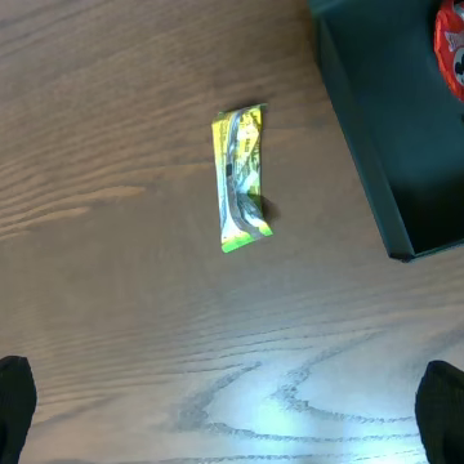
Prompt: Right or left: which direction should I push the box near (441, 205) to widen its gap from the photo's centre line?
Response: right

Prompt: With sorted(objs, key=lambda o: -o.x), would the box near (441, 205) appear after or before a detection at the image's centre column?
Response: before

